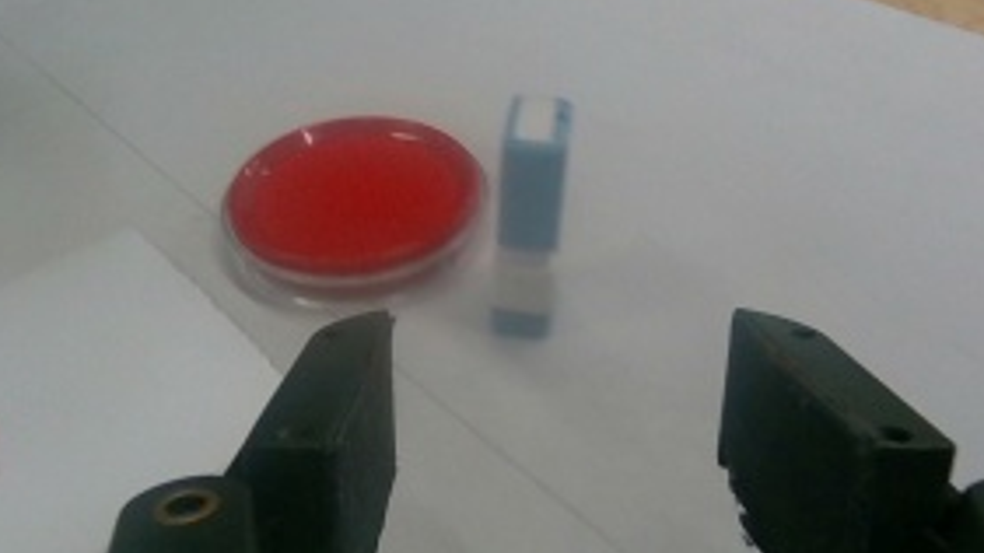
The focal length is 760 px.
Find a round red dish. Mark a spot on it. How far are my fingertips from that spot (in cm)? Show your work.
Where the fingertips would meet: pixel (552, 372), depth ~ 11.2 cm
Round red dish: pixel (351, 197), depth ~ 22.8 cm
Forward = object depth - fingertip depth = 22.8 - 11.2 = 11.6 cm
Right of the fingertips ~ -5.1 cm
Down from the fingertips ~ -4.6 cm
Straight-line distance = sqrt(forward**2 + right**2 + down**2) = sqrt(11.6**2 + (-5.1)**2 + (-4.6)**2) = 13.5 cm
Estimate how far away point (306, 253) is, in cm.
21.0
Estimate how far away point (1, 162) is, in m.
0.267
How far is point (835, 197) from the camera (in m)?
0.247
